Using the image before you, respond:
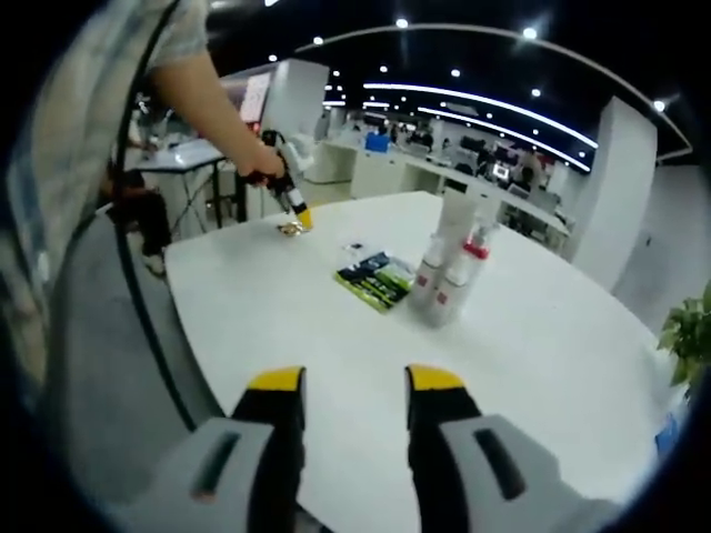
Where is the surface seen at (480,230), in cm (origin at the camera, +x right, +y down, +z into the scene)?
(16.6, -4.6, 27.7)

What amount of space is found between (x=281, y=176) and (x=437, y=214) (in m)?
0.603

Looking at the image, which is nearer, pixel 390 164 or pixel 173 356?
pixel 173 356

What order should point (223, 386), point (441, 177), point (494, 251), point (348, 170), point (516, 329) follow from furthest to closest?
point (348, 170), point (441, 177), point (494, 251), point (516, 329), point (223, 386)

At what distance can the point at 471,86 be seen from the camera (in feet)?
10.384

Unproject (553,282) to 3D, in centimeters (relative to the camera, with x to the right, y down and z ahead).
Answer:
(61.8, 5.5, 53.2)

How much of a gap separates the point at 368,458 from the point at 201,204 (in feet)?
6.216

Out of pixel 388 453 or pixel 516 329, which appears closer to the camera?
pixel 388 453

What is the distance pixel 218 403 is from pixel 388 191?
2.799 metres

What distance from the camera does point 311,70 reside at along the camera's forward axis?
322.3 cm

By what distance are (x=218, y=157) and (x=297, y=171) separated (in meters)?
0.203

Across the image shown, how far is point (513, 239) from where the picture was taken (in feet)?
2.605

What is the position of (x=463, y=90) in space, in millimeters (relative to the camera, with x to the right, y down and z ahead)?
(2221, -3600, 3407)

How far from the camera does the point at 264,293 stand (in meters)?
0.332

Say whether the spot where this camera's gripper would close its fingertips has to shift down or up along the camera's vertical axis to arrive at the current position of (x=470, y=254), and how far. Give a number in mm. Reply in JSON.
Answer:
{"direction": "up", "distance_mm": 69}

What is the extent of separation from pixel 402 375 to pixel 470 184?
2.340 metres

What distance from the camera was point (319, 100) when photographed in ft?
12.071

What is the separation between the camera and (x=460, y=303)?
1.020 feet

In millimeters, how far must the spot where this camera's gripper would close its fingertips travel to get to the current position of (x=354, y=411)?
122

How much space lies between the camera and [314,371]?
23.9 cm

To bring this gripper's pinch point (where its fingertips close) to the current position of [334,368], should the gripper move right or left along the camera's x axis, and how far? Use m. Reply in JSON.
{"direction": "left", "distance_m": 0.035}

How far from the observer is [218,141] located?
284 mm

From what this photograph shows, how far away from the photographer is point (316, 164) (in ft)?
11.163

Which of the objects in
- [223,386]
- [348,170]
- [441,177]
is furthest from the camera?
[348,170]

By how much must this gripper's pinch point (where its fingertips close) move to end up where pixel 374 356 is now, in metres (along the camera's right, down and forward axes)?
(0.012, 0.057, 0.141)

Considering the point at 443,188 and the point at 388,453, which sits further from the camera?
the point at 443,188

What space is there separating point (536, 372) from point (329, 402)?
0.315 m
